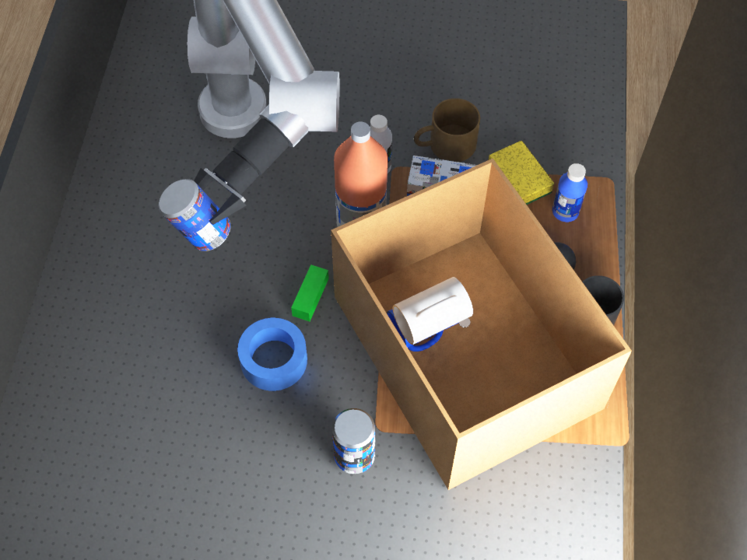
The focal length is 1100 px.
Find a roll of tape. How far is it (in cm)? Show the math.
Location: (265, 334)
Endpoints: (272, 318), (272, 390)
Size in pixels = 390 − 318 = 72 px
Real size ≈ 12.2 cm
Depth = focal length × real size ÷ size in pixels = 1100 × 12.2 ÷ 72 = 186.4 cm
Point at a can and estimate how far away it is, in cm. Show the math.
Location: (193, 215)
Endpoints: (167, 187), (222, 242)
Size in pixels = √((222 − 167)² + (242 − 187)²) = 78 px
Real size ≈ 12.4 cm
Depth = focal length × real size ÷ size in pixels = 1100 × 12.4 ÷ 78 = 174.9 cm
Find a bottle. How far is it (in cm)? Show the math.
Location: (359, 175)
Endpoints: (334, 175), (387, 172)
Size in pixels = √((387 − 334)² + (175 − 172)²) = 53 px
Real size ≈ 8.6 cm
Depth = focal length × real size ÷ size in pixels = 1100 × 8.6 ÷ 53 = 178.5 cm
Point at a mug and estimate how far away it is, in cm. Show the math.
Location: (433, 310)
Endpoints: (423, 291), (442, 329)
Size in pixels = √((442 − 423)² + (329 − 291)²) = 42 px
Real size ≈ 6.7 cm
Depth = focal length × real size ÷ size in pixels = 1100 × 6.7 ÷ 42 = 175.5 cm
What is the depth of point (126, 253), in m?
1.979
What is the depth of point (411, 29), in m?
2.248
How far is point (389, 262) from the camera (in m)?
1.916
